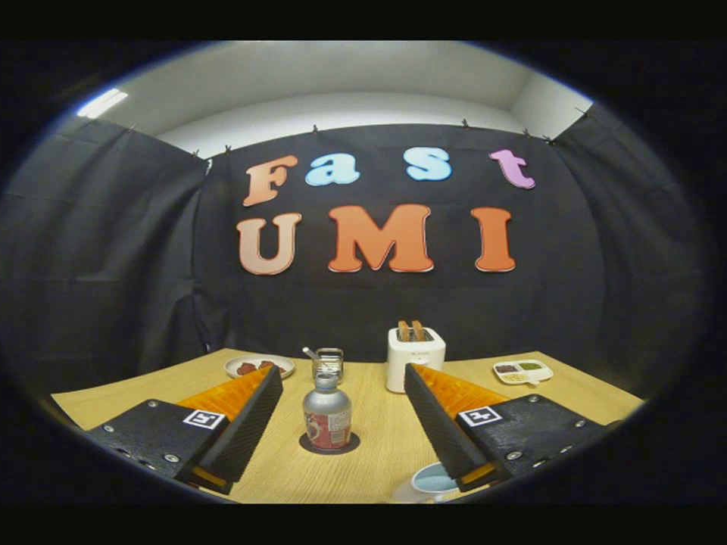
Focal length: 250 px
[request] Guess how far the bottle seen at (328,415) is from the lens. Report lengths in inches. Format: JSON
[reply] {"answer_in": 11.7}
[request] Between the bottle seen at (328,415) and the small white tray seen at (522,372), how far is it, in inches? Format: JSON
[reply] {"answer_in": 22.8}
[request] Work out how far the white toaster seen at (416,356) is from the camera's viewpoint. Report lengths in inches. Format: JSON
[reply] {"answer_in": 20.6}
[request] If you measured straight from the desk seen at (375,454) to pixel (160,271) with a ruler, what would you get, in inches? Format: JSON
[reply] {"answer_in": 48.8}
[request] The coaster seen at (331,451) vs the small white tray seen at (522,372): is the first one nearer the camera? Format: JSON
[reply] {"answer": true}
